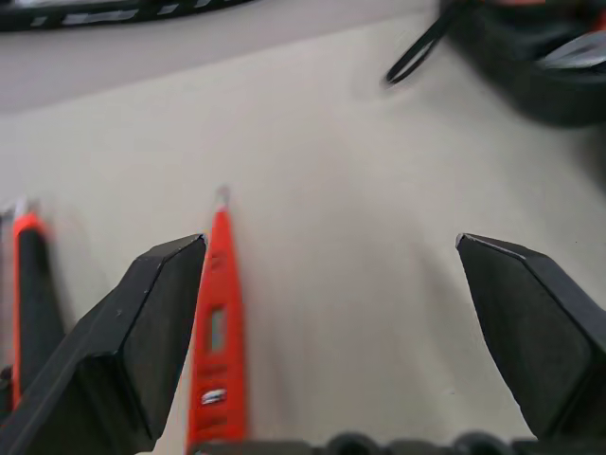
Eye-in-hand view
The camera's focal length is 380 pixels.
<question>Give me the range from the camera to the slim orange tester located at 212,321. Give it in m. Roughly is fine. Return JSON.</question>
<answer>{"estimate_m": 0.14}</answer>
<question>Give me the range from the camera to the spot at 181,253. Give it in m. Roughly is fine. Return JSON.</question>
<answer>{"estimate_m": 0.08}</answer>
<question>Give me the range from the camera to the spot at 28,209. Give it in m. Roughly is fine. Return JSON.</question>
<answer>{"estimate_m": 0.19}</answer>
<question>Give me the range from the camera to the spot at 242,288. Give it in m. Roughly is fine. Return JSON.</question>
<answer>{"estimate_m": 0.15}</answer>
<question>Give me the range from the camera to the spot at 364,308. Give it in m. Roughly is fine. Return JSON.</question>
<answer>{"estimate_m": 0.14}</answer>
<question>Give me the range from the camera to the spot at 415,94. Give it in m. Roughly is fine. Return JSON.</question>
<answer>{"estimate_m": 0.21}</answer>
